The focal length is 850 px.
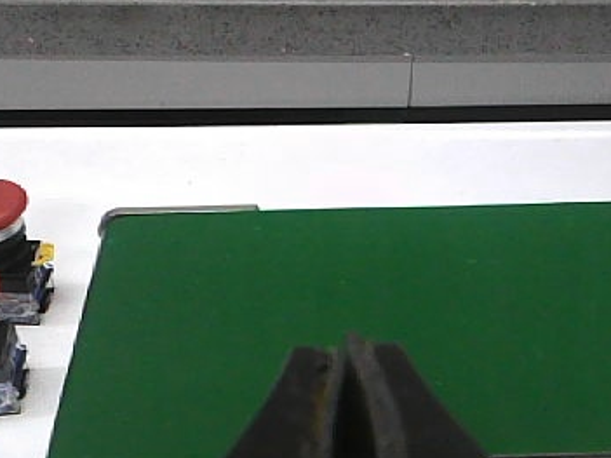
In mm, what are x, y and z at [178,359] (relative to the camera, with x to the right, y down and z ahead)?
(-54, 55, 366)

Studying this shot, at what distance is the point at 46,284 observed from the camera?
0.477m

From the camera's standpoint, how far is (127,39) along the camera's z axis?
578 mm

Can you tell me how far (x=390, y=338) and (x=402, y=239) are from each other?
6.5 centimetres

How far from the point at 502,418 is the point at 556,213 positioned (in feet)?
0.441

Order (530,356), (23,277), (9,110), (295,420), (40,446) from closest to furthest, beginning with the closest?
(295,420), (530,356), (40,446), (23,277), (9,110)

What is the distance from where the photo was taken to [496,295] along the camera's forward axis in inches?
15.32

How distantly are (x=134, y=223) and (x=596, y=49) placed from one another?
0.339m

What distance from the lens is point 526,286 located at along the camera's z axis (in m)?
0.392

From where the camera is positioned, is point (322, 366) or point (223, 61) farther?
point (223, 61)

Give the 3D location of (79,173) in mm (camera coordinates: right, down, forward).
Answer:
(-151, -37, 577)

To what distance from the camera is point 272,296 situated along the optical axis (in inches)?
15.49

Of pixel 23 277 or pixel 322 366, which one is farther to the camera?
pixel 23 277

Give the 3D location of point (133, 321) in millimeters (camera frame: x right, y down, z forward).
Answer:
(-76, 41, 383)

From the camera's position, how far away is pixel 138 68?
595 mm

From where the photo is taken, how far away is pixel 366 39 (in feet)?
1.886

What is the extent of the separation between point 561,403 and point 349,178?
0.852 ft

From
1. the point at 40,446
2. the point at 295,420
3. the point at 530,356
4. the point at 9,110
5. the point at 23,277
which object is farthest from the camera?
the point at 9,110

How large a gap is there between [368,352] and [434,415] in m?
0.019

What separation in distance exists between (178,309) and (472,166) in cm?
26.5

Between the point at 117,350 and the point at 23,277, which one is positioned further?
the point at 23,277

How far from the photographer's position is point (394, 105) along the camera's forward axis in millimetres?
615

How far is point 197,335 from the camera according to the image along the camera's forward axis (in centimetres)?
37.7
